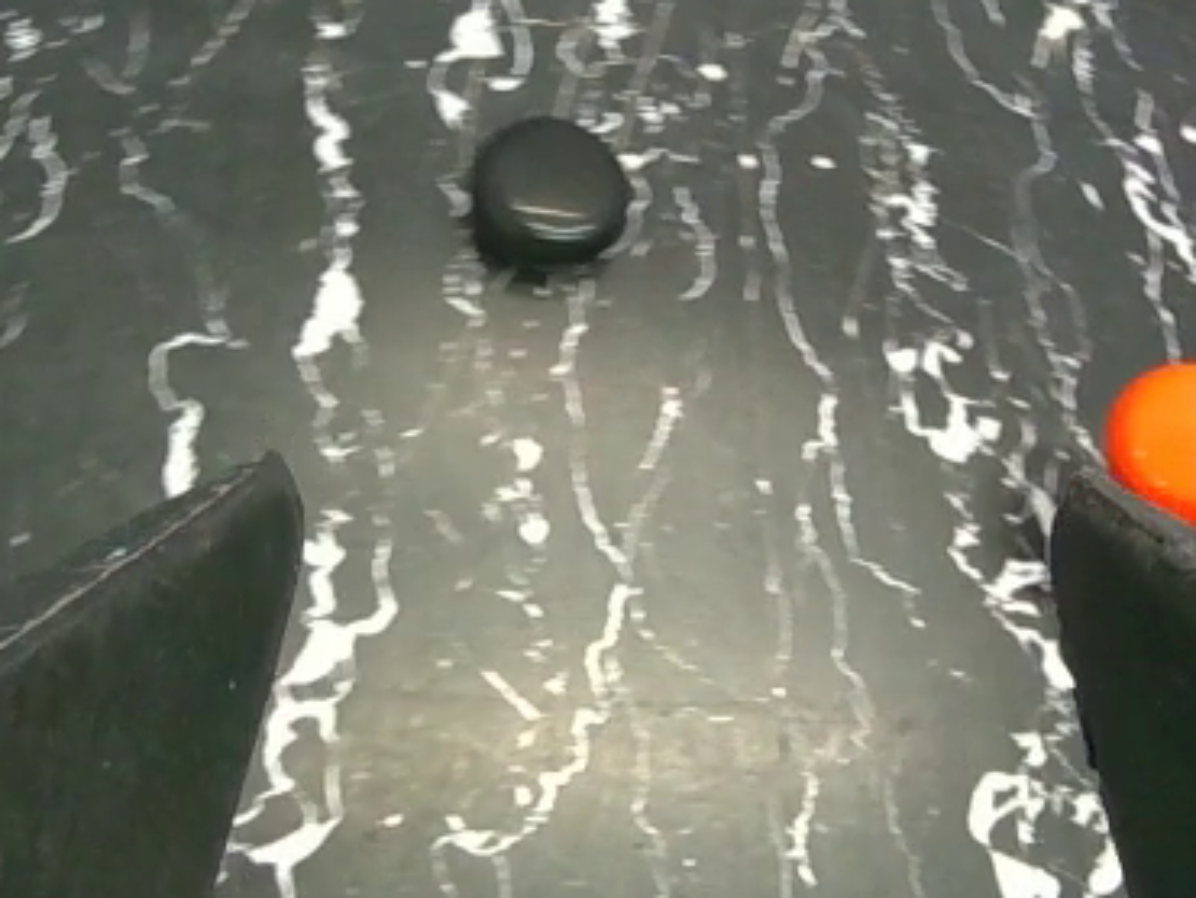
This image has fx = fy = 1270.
(1) Determine the physical width of the black disc at pixel x=551, y=195.
Solution: 1.9 in
(2) From the camera, how far is the black disc at pixel x=551, y=195?
Solution: 14.6 in
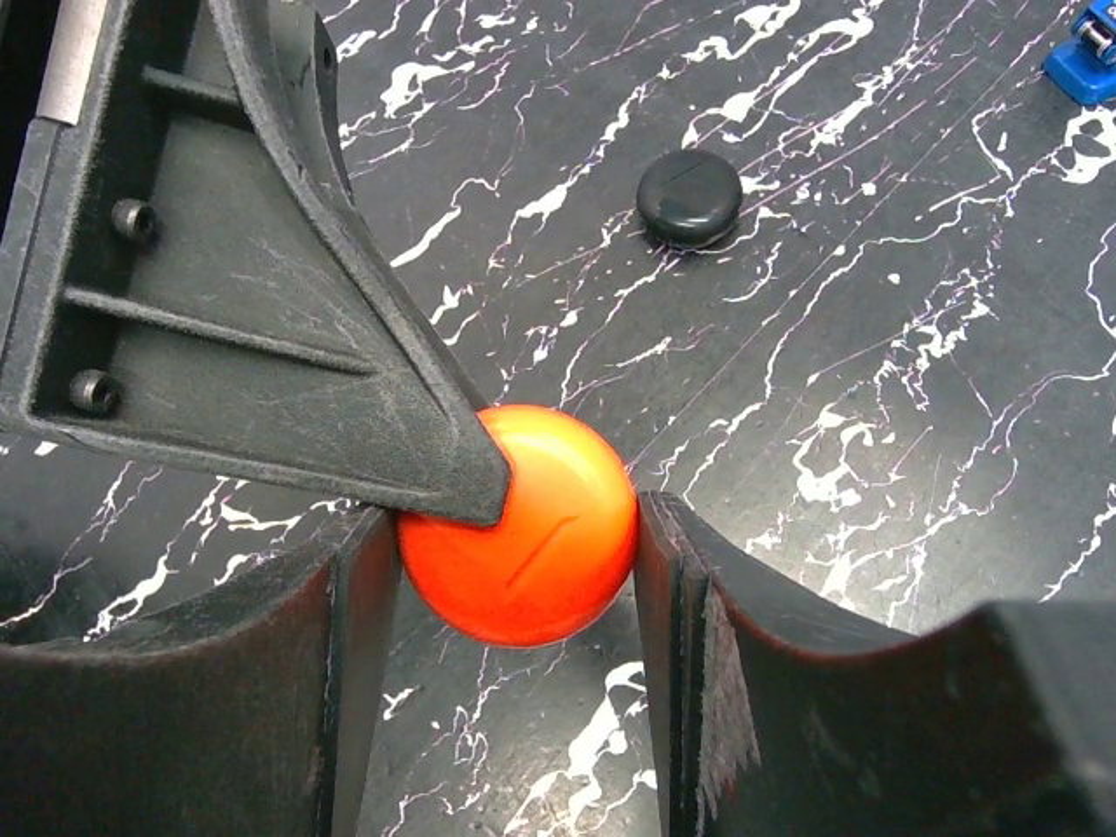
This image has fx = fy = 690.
(3) From the camera, how far is the orange-red case at pixel x=520, y=523?
Solution: 5.3 in
